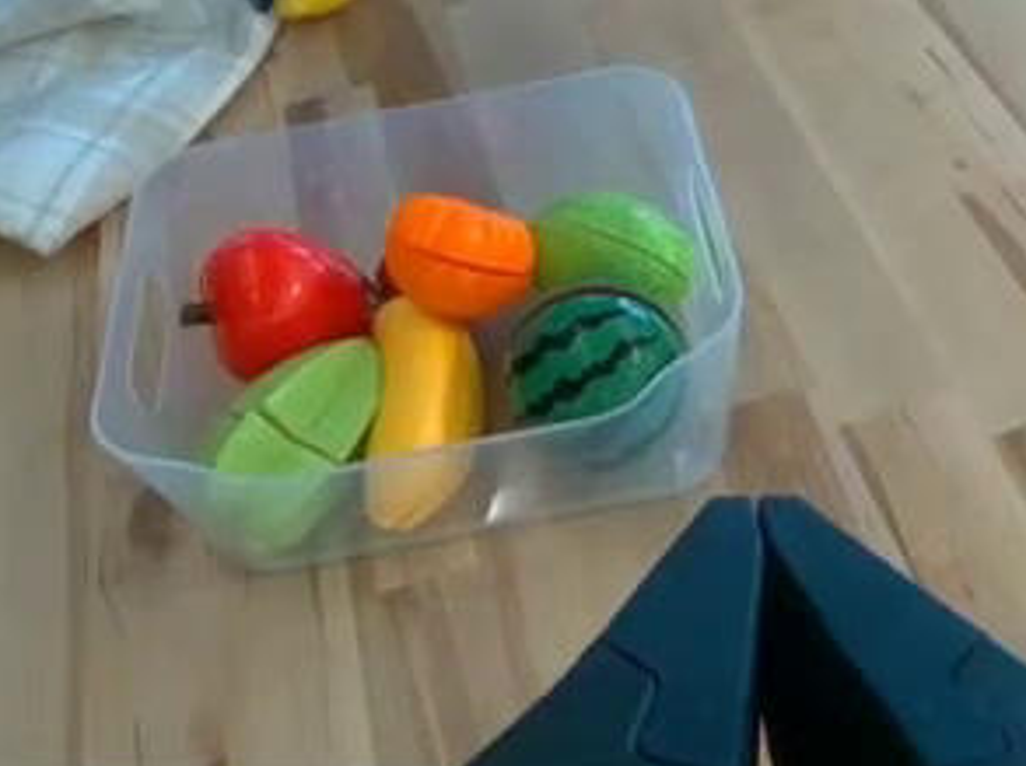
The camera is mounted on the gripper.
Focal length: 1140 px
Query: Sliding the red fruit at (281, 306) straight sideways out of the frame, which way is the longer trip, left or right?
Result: Right
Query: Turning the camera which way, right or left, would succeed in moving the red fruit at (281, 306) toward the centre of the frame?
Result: Left
